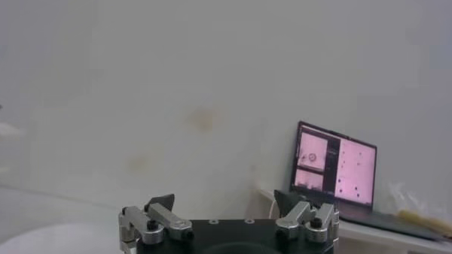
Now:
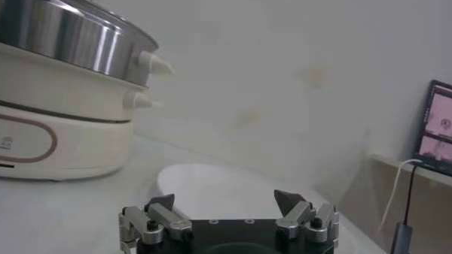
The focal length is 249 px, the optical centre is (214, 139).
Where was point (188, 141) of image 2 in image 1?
[75, 190]
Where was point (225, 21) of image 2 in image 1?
[111, 67]
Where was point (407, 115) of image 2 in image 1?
[284, 151]
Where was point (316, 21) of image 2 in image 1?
[200, 70]
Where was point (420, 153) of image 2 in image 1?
[295, 184]
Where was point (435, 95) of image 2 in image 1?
[303, 134]
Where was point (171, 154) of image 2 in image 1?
[46, 209]
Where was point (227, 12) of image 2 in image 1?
[113, 59]
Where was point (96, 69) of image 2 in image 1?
out of view
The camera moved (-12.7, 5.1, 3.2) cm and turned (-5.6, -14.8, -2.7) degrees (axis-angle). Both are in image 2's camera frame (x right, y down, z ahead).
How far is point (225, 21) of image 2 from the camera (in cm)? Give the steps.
Match in image 1: (111, 67)
Lens distortion: small
Corrected for the turn = (111, 67) rotated by (5.6, 14.8, 2.7) degrees = (182, 42)
Shift in x = 182 - 225 = -43 px
Pixels from centre = 182 - 214 = -32 px
Depth = (focal length × move right - pixels from centre × move ahead) / shift = (249 × (-12.7) - (-32) × 3.2) / (-43) = (-3162.3 - (-102.4)) / (-43) = -3059.9 / (-43) = 71.2 cm
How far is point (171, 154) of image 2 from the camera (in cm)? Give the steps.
Match in image 1: (46, 209)
Lens distortion: small
Corrected for the turn = (46, 209) rotated by (5.6, 14.8, 2.7) degrees = (127, 171)
Shift in x = 127 - 171 = -44 px
Pixels from centre = 127 - 214 = -87 px
Depth = (focal length × move right - pixels from centre × move ahead) / shift = (249 × (-12.7) - (-87) × 3.2) / (-44) = (-3162.3 - (-278.4)) / (-44) = -2883.9 / (-44) = 65.5 cm
